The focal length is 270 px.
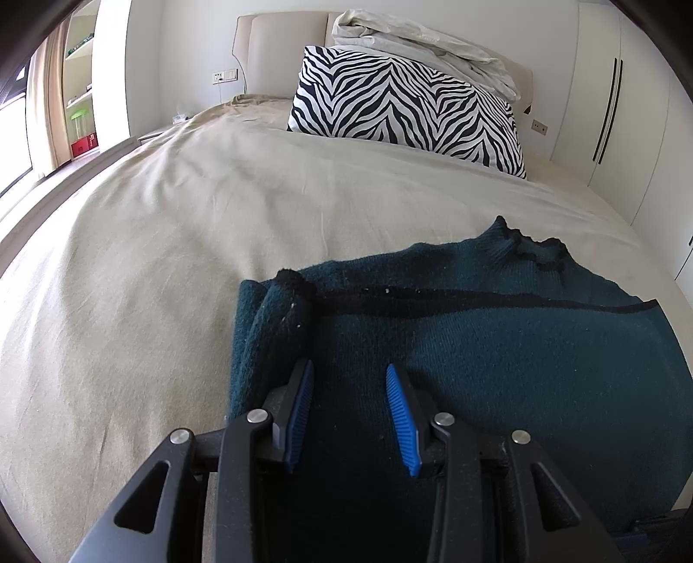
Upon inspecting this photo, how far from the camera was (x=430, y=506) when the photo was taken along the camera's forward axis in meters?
0.08

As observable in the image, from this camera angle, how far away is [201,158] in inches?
12.71

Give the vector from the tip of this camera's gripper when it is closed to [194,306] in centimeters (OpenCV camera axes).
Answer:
(-8.7, -3.1, 0.5)

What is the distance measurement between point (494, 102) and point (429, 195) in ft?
1.81

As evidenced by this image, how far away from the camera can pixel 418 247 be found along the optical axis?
0.18 metres

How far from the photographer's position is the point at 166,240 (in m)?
0.18

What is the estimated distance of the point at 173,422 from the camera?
0.09 m

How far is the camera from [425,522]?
0.07m

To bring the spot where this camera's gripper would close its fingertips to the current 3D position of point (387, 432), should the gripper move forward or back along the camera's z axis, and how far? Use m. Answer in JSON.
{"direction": "back", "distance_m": 0.030}

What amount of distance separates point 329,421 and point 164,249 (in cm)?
17.4

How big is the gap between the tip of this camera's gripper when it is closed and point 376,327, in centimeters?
2.6

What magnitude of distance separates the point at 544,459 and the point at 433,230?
20.4 cm

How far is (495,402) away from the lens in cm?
11.1

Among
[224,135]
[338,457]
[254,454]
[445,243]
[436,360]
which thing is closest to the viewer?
[254,454]

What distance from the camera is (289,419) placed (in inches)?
3.01

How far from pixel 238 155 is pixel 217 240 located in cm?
23.5

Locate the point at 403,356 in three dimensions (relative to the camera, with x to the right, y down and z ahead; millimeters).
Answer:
(28, 28, 125)

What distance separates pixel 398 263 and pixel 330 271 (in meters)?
0.04

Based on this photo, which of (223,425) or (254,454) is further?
(223,425)

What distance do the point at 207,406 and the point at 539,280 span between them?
0.793 feet

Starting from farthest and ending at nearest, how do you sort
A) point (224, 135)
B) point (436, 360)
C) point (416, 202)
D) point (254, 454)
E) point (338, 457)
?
1. point (224, 135)
2. point (416, 202)
3. point (436, 360)
4. point (338, 457)
5. point (254, 454)

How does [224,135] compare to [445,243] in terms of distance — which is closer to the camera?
[445,243]

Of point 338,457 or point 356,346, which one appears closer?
point 338,457

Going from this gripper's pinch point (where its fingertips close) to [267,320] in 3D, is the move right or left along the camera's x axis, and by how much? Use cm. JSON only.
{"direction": "left", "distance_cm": 3.3}

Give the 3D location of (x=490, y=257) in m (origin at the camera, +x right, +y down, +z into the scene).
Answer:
(0.113, -0.033, 0.186)

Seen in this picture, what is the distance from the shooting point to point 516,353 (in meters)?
0.13

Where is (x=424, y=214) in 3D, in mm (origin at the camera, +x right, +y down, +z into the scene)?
(75, -83, 241)
